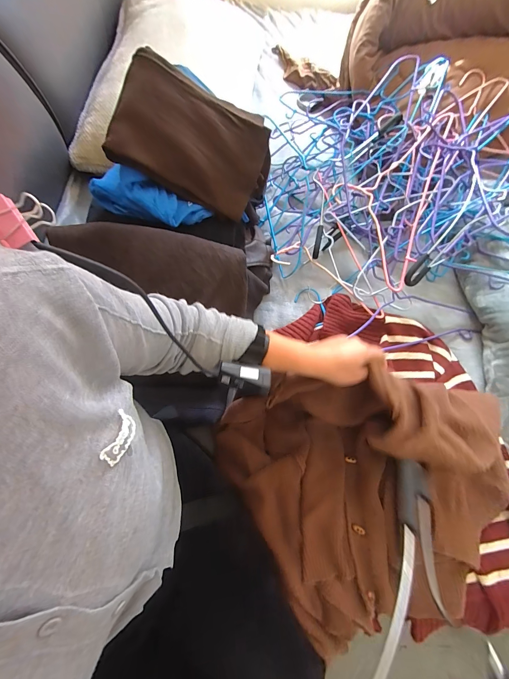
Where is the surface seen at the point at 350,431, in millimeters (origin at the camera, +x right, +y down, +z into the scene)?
(182, 177, 576)

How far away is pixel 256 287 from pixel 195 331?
0.294 meters

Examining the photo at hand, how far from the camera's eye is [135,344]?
0.948 feet

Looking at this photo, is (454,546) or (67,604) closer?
(67,604)

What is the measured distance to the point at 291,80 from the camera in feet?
3.185

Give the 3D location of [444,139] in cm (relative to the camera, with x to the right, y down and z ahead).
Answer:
(41.2, -43.5, 67.8)

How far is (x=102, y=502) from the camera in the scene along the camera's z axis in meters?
0.219

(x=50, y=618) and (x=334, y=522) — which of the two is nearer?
(x=50, y=618)

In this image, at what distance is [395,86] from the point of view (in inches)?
30.16

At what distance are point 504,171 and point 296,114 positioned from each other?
508 mm

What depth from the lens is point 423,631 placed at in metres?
0.495

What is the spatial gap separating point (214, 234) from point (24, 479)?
0.522 metres

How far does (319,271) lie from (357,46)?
555 millimetres

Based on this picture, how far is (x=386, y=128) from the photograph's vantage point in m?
0.699

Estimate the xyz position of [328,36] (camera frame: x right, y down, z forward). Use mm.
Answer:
(261, -1075, 1099)

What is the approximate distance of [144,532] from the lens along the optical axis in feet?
0.841

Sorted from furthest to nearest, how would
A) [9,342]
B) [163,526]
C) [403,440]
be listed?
[403,440] → [163,526] → [9,342]

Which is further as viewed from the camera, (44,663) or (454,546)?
(454,546)

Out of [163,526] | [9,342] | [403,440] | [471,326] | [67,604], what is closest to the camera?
[9,342]

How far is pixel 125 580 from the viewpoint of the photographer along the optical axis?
0.239 metres

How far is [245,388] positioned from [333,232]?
0.450 meters

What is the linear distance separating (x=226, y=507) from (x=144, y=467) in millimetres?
243

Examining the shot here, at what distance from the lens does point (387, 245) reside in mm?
755
